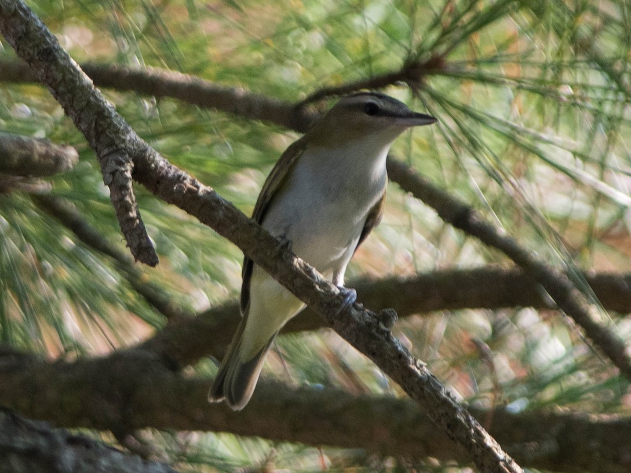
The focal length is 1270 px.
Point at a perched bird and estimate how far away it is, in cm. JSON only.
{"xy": [313, 222], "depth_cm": 49.2}
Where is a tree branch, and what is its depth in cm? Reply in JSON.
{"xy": [107, 249], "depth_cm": 47.5}
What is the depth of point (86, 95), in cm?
34.6
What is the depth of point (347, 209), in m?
0.492
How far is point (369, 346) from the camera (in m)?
0.363
